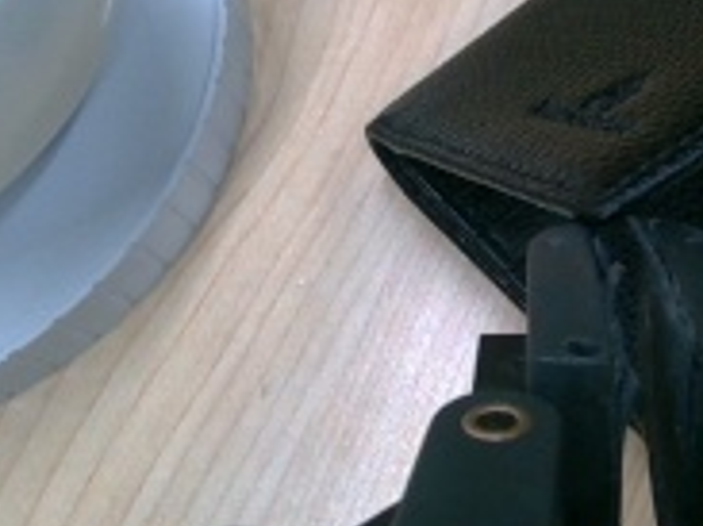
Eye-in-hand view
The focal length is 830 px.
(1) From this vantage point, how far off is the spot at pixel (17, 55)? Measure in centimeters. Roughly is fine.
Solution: 14
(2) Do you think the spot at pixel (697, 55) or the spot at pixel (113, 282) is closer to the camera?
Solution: spot at pixel (697, 55)
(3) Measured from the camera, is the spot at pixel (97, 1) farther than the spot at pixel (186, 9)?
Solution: no
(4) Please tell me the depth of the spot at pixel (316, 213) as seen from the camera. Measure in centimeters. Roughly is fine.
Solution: 19
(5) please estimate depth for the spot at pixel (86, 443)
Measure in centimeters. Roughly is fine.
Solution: 19
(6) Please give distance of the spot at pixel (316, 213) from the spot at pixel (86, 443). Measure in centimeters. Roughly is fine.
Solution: 7
